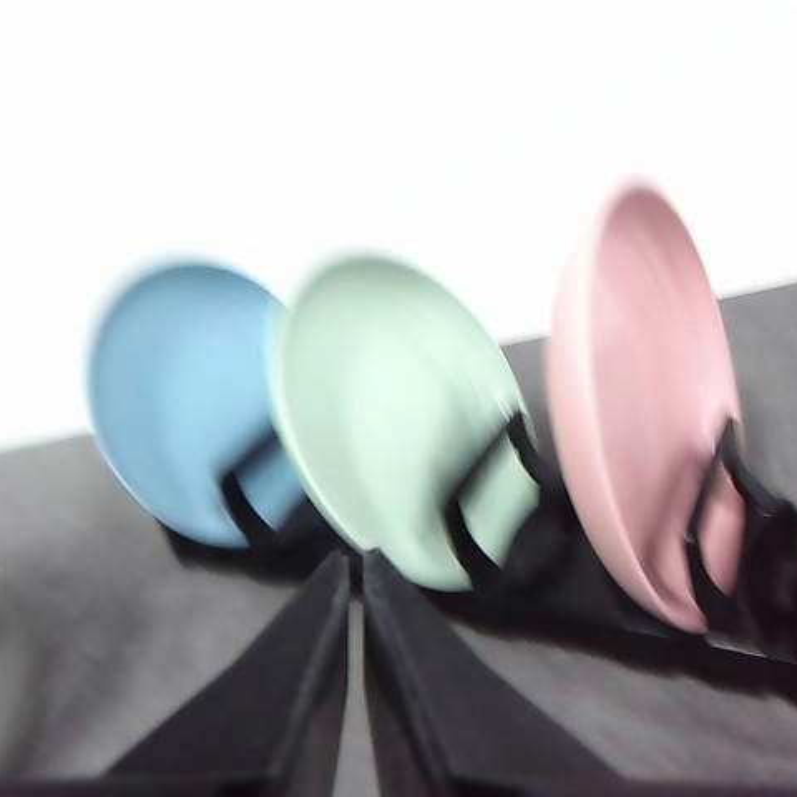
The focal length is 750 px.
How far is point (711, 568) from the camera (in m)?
0.345
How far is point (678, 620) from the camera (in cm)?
30.9
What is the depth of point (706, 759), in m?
0.300
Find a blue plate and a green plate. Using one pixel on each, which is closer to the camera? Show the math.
Blue plate: at (178, 372), depth ≈ 52.5 cm
Green plate: at (392, 386), depth ≈ 45.6 cm
Compare the depths: 45.6 < 52.5
Closer to the camera: green plate
